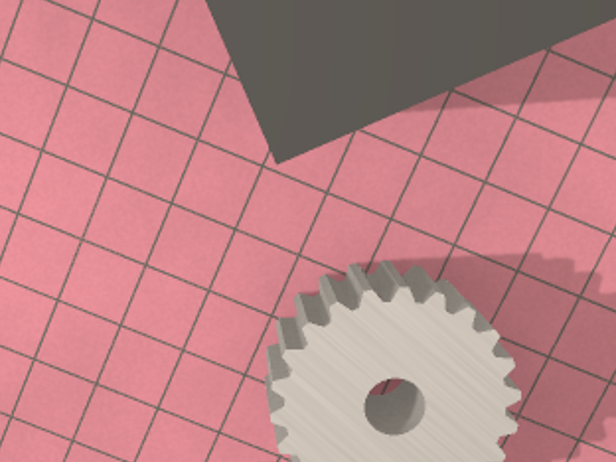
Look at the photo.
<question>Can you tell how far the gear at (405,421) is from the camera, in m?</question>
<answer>0.170</answer>
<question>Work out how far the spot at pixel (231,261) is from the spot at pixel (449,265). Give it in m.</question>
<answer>0.040</answer>
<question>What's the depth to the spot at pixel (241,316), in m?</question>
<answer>0.177</answer>
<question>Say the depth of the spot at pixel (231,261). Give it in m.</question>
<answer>0.175</answer>
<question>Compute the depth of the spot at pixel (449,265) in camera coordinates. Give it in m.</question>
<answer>0.179</answer>
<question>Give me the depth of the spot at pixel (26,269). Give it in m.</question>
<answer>0.171</answer>
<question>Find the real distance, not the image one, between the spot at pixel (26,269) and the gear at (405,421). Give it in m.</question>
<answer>0.073</answer>
